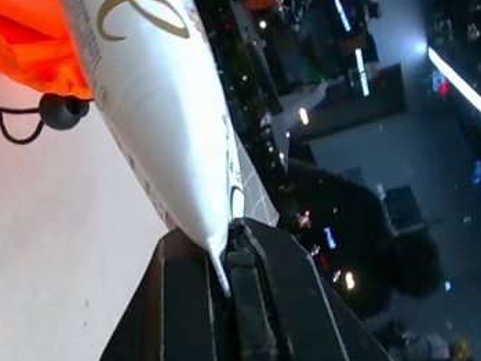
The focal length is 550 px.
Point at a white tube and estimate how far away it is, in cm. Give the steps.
Pixel: (127, 2)
Endpoints: (92, 88), (208, 44)
Size in pixels = √((208 - 92)² + (88 - 44)²) = 124 px
Physical size ≈ 2.3 cm
Depth = focal length · physical size / size in pixels = 550 · 2.3 / 124 = 10.2 cm
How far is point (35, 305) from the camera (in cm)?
22.6
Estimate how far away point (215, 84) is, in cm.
9.6
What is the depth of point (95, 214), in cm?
30.6
